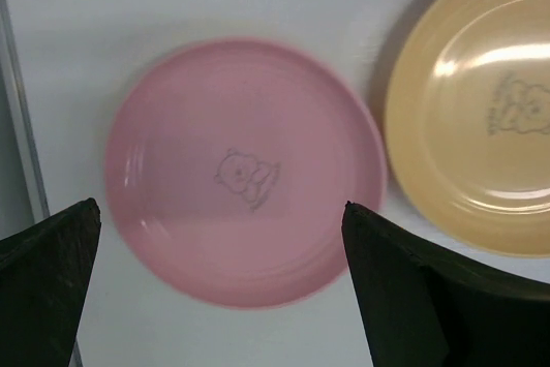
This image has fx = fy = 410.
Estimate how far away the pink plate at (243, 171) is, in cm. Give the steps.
True size ≈ 19.6 cm
Opposite edges: (178, 288), (304, 55)
Apparent size = √((304 - 178)² + (288 - 55)²) = 265 px
Distance = focal length × true size / apparent size = 410 × 19.6 / 265 = 30.3 cm
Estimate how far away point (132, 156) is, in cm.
30.2
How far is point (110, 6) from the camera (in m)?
0.29
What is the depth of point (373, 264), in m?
0.11
